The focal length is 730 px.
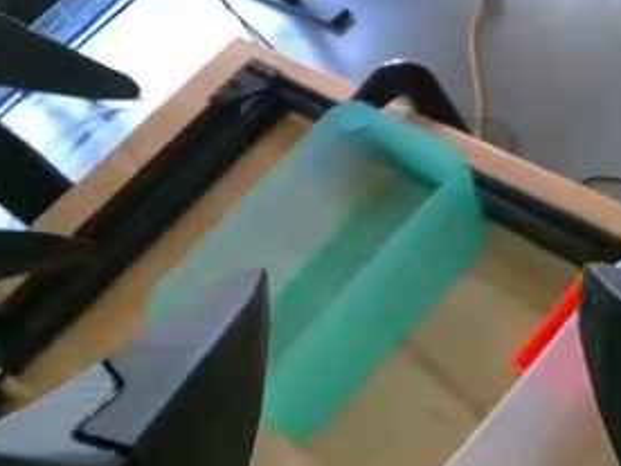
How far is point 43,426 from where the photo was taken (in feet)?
0.213

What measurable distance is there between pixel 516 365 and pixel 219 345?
0.316 meters

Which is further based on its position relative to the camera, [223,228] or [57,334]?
[57,334]

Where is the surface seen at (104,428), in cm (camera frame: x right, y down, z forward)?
(-1.7, 1.6, 6.5)

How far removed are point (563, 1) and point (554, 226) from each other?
1.689 meters

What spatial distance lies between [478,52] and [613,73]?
16.24 inches

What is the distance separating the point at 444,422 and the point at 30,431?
0.336 metres

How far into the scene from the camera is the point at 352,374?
41.2 cm

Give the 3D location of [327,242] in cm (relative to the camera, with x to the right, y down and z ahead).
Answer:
(1.3, 0.5, 50.4)

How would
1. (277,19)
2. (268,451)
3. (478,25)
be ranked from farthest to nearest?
1. (277,19)
2. (478,25)
3. (268,451)

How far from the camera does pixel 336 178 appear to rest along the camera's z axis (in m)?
0.497

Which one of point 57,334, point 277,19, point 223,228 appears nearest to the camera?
point 223,228

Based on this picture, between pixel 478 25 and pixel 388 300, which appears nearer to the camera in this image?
pixel 388 300

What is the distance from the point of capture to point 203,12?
301.0 centimetres

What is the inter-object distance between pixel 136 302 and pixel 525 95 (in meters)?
1.385

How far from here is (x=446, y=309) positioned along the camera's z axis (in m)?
0.417

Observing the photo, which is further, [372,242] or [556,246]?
[372,242]

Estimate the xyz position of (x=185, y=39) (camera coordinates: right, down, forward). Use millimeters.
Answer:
(-500, -785, 2943)

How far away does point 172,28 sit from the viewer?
3.075 m

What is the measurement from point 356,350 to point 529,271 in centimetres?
10.5

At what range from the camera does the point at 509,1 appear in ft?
6.537

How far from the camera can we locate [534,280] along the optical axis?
0.397m

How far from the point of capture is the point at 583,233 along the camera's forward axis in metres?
0.383
